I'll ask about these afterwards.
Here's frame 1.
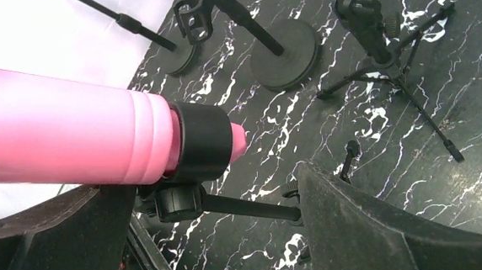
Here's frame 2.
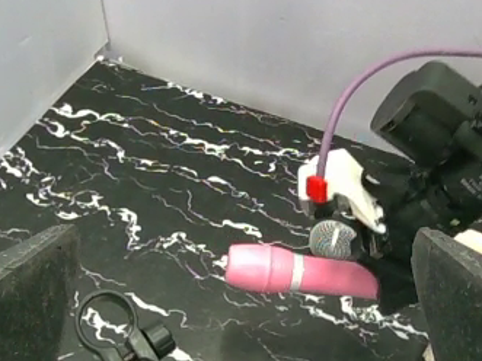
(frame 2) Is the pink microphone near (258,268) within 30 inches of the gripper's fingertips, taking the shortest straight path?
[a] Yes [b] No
a
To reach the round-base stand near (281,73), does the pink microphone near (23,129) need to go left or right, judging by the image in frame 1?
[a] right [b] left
a
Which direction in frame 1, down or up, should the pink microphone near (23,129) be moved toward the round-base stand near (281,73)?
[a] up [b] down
a
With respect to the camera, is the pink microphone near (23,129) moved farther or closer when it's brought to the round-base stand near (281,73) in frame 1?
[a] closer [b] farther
b
